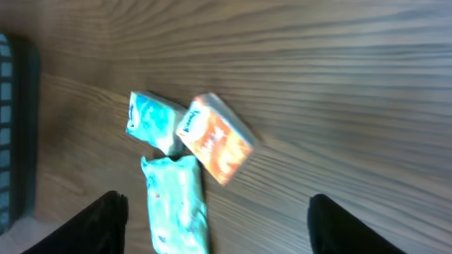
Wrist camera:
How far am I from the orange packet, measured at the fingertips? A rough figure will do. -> Looks like 18 cm.
